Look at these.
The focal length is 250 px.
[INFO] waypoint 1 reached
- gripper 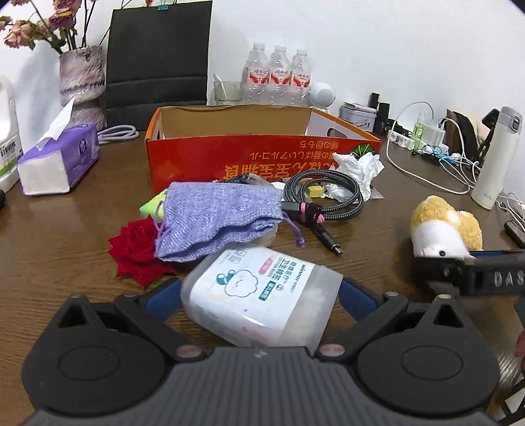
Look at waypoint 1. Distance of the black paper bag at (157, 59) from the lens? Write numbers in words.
Forty-four centimetres.
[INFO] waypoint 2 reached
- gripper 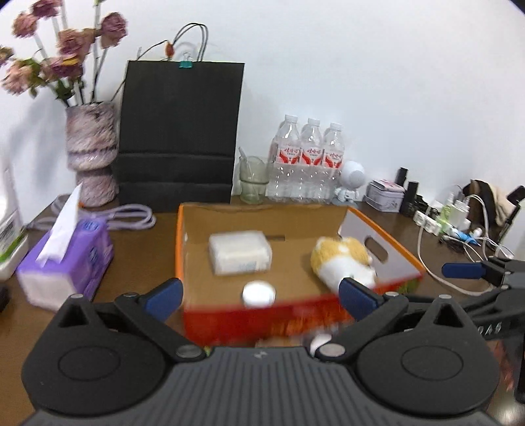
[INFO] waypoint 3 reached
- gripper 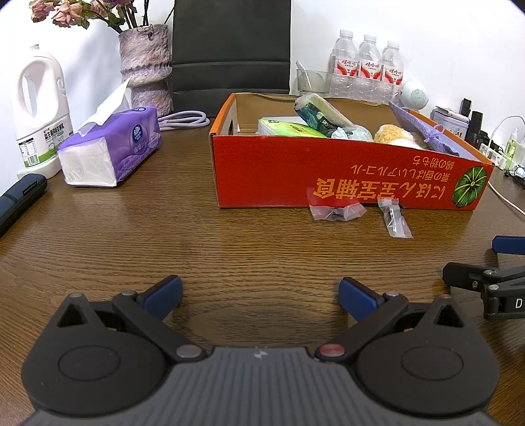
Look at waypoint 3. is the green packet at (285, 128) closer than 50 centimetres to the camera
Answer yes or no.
Yes.
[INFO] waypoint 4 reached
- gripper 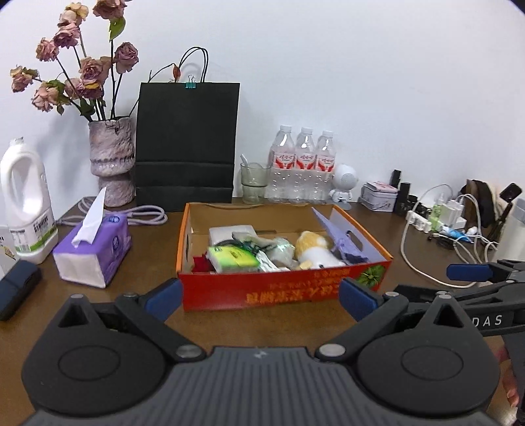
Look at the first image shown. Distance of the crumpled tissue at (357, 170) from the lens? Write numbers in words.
Twenty-eight centimetres.
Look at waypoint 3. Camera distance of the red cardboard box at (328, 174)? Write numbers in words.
Twenty centimetres.
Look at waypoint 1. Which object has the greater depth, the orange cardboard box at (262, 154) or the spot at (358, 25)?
The spot at (358, 25).
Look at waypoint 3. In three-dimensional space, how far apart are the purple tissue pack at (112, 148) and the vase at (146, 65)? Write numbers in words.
Thirty-four centimetres.
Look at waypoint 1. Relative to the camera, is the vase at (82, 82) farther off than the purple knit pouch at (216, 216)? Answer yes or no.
Yes.
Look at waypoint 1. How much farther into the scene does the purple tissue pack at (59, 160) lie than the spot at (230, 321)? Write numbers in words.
Twelve centimetres.
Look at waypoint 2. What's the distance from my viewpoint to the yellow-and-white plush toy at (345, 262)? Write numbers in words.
Thirty-three centimetres.
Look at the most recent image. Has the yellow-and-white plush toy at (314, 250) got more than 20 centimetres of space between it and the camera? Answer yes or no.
Yes.
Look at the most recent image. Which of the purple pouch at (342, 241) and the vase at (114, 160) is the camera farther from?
The vase.
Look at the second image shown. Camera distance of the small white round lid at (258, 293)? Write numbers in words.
Thirty centimetres.
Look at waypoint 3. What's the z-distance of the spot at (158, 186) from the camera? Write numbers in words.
Twenty-six centimetres.
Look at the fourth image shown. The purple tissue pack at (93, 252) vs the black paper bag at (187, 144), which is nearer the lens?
The purple tissue pack.
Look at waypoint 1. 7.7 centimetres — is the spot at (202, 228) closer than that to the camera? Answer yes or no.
No.
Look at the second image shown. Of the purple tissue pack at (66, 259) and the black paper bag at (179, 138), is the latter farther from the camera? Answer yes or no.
Yes.
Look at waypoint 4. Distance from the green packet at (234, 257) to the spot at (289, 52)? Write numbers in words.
Fifty-nine centimetres.
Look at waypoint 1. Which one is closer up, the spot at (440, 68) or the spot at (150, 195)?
The spot at (150, 195).
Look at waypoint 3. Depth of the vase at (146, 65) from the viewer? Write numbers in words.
Forty-three centimetres.
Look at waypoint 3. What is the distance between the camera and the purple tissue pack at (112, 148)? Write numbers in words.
Twenty-four centimetres.
